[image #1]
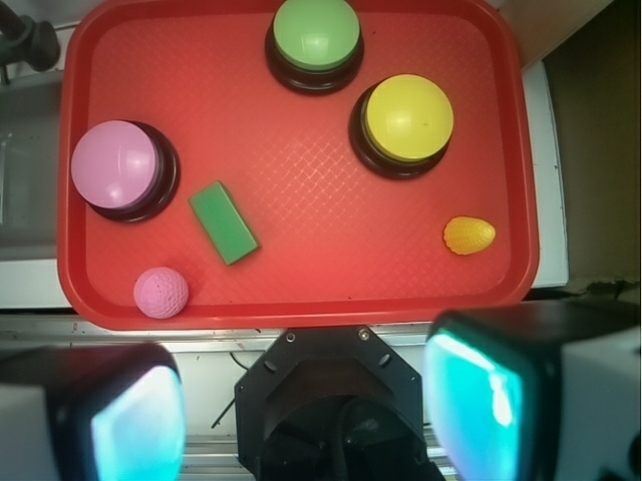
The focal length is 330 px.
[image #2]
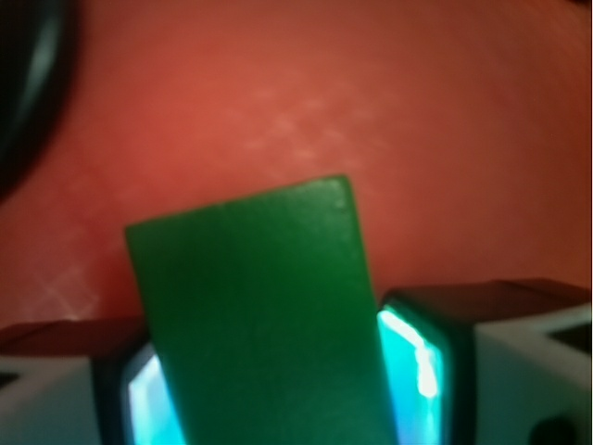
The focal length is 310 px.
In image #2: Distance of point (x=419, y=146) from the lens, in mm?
It's about 81 mm away.
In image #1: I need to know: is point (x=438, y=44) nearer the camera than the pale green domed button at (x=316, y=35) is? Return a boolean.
False
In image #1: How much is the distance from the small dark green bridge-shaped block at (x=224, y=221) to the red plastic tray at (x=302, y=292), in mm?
Estimated: 86 mm.
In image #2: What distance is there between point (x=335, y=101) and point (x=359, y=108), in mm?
That's roughly 6 mm.
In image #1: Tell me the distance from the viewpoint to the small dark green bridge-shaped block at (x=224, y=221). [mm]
It's about 247 mm away.
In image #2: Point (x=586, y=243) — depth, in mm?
Somewhere near 87 mm.
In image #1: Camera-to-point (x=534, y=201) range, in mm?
Estimated at 274 mm.
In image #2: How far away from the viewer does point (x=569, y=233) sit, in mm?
It's 86 mm away.
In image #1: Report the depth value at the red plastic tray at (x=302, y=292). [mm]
276 mm.
